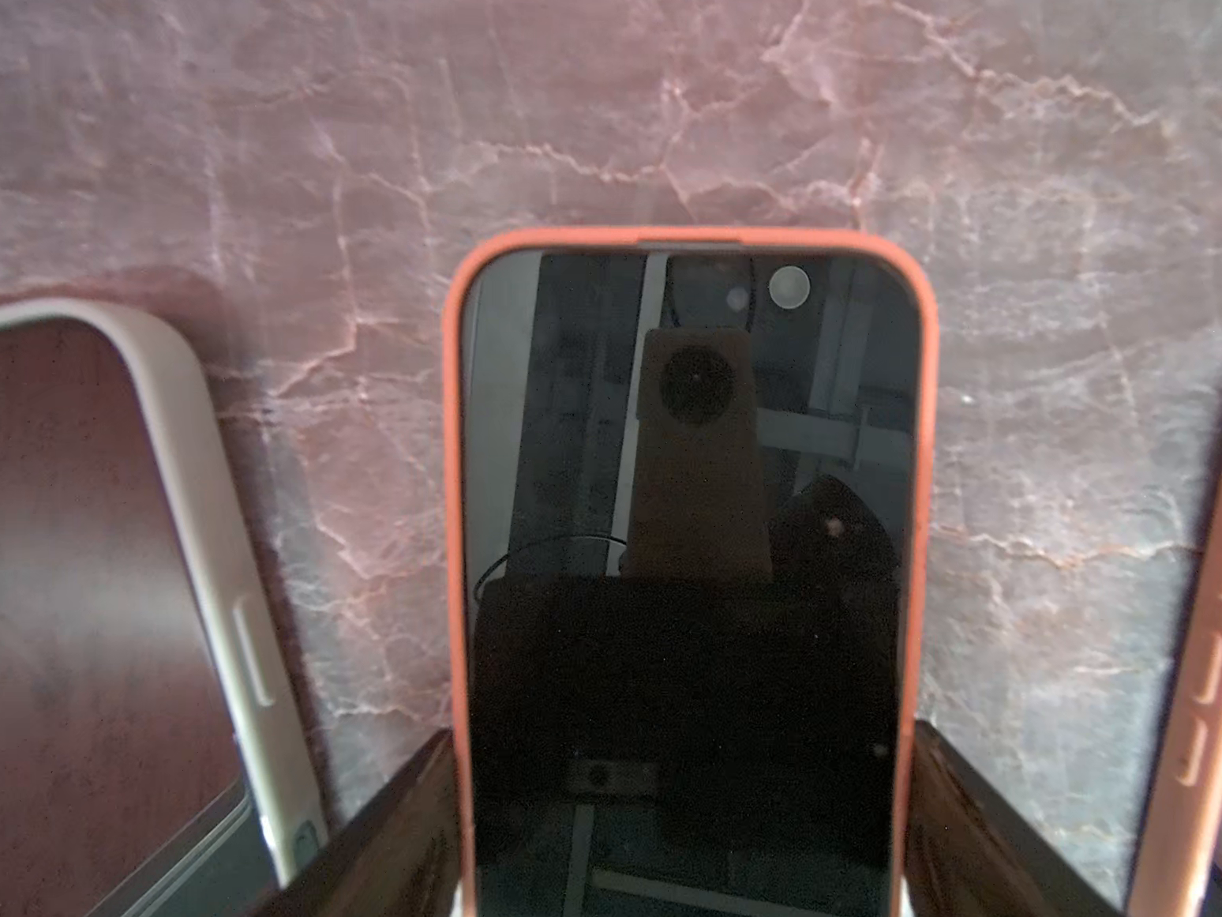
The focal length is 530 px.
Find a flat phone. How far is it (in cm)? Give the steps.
Pixel: (687, 551)
Opposite edges: (451, 577), (923, 577)
Size in the image = 923 - 451 = 472 px
Real size ≈ 7.6 cm
Depth = focal length · real size / size in the image = 530 · 7.6 / 472 = 8.5 cm
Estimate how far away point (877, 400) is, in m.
0.083
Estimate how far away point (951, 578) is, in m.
0.094
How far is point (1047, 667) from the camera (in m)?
0.095
